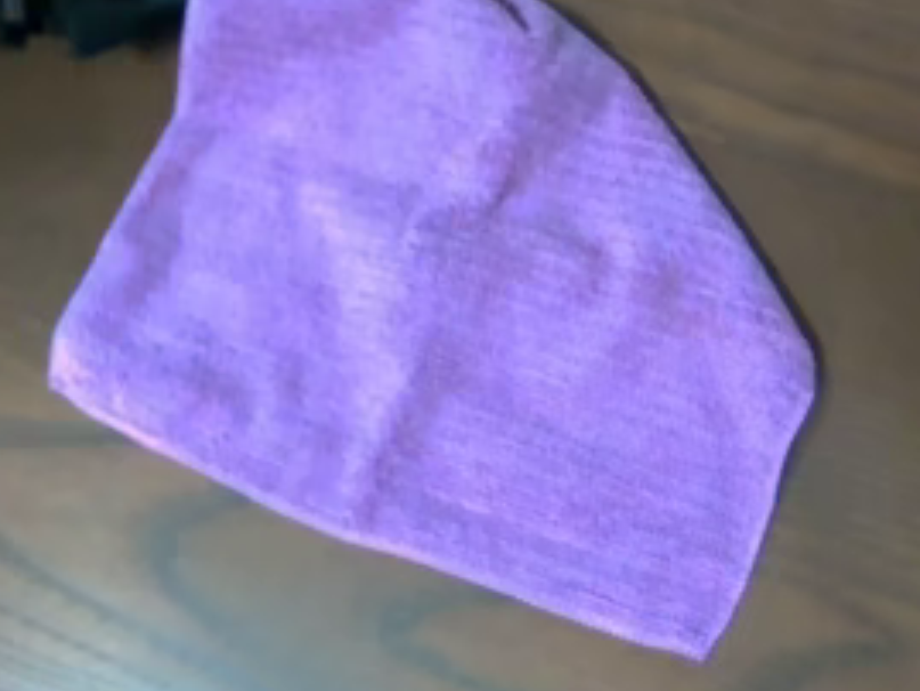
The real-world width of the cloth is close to 28.0 cm.
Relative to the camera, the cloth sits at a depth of 43.5 cm.
